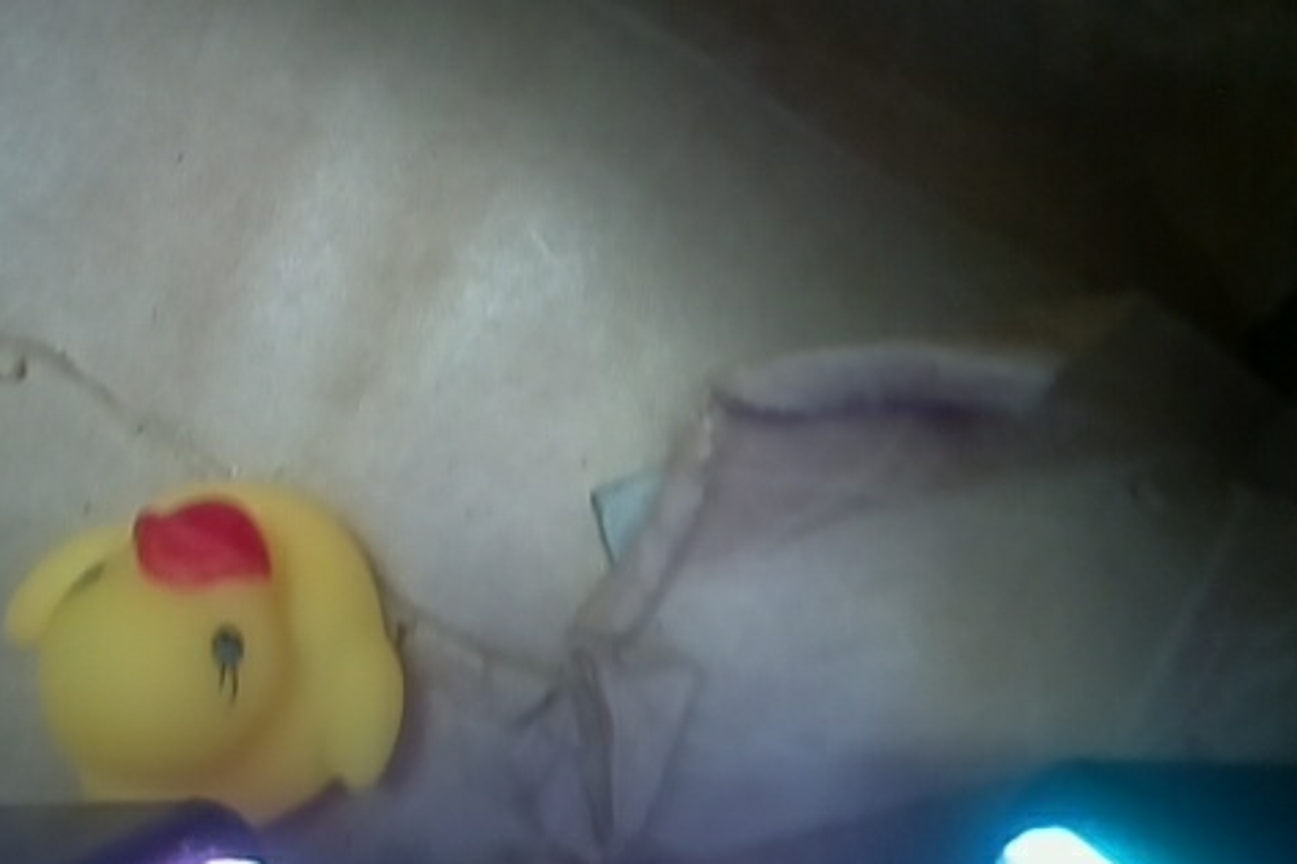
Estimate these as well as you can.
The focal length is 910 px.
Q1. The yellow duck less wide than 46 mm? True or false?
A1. True.

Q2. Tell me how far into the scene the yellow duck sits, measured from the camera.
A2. 69 mm.

